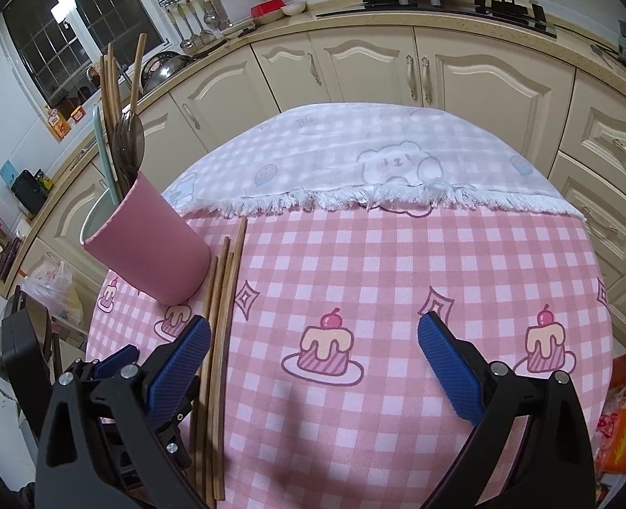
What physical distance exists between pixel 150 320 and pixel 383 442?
0.24 meters

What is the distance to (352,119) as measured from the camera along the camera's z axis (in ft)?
0.96

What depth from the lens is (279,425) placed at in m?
0.14

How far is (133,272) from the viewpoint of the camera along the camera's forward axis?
0.18 metres

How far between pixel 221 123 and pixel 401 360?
120.8 centimetres

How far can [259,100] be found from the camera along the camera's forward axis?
1.09m

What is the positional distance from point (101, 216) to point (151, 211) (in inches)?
2.53

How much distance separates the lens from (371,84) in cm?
68.2

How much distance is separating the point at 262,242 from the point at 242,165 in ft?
0.45

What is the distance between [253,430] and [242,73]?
1.27 m

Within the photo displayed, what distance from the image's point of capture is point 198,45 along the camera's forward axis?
3.572ft

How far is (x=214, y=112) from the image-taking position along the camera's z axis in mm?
980

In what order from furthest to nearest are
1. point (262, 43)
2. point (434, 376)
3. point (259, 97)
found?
point (259, 97) > point (262, 43) > point (434, 376)

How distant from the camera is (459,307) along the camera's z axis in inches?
5.87

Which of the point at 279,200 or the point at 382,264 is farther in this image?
the point at 279,200

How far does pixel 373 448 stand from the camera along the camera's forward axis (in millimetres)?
120

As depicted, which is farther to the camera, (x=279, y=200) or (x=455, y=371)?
(x=279, y=200)

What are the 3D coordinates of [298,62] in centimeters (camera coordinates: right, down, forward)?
(-5.9, -74.1, 80.6)

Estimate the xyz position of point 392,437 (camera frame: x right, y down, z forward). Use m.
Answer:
(0.046, 0.108, 0.121)

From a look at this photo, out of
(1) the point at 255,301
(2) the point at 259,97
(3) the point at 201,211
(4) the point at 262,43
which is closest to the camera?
(1) the point at 255,301

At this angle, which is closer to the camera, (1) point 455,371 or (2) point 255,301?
(1) point 455,371

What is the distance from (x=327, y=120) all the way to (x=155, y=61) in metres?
1.28

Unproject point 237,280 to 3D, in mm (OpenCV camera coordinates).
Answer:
(-65, 23, 218)
